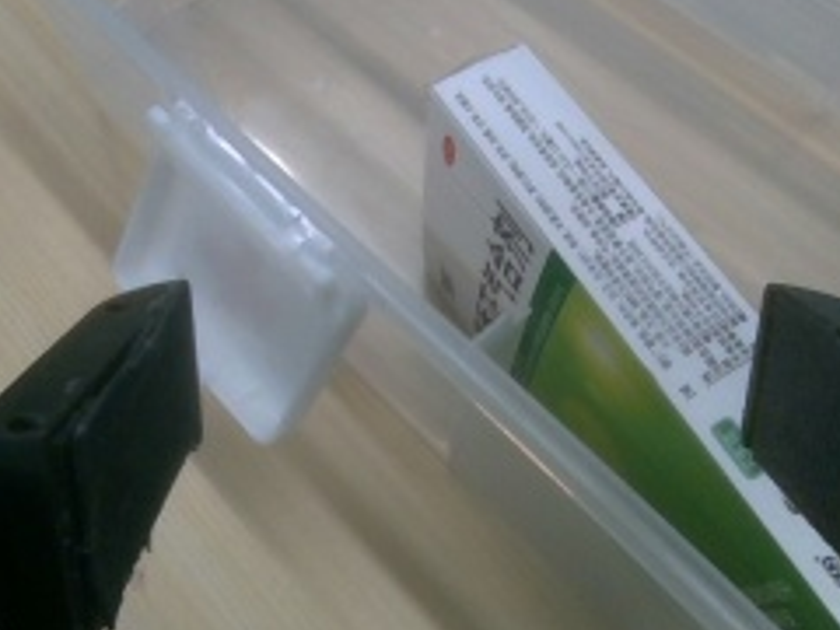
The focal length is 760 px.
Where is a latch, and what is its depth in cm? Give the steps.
Location: (246, 288)
Edges: (148, 165), (326, 372)
Size in the image = √((326 − 148)² + (372 − 165)²) = 273 px
Physical size ≈ 6.7 cm
Depth = focal length × physical size / size in the image = 760 × 6.7 / 273 = 18.7 cm
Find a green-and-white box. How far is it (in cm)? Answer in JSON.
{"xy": [607, 362], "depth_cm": 15.9}
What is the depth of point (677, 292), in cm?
15.4
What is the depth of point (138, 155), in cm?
28.9
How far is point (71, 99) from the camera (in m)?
0.301
